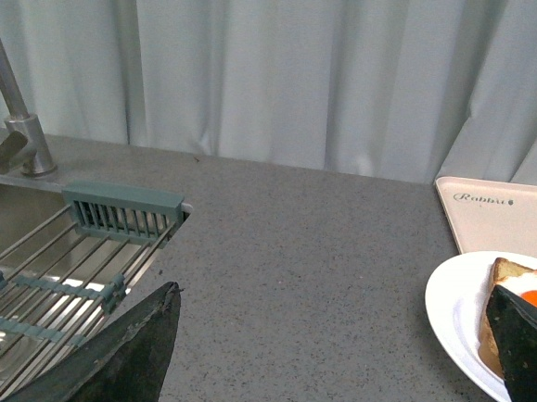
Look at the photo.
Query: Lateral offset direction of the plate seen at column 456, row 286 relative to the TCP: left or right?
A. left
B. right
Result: B
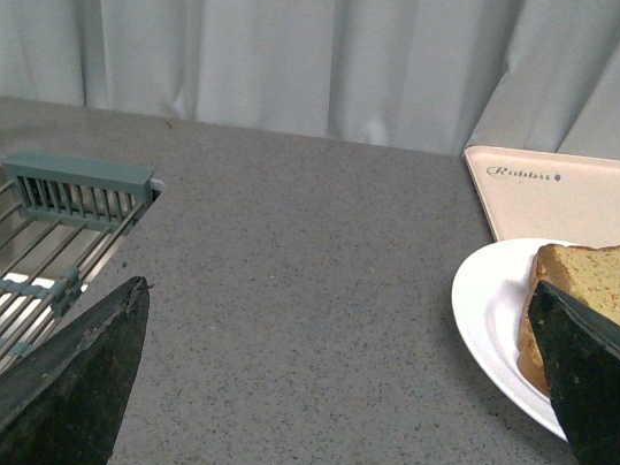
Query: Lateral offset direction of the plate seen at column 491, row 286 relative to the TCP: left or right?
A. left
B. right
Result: B
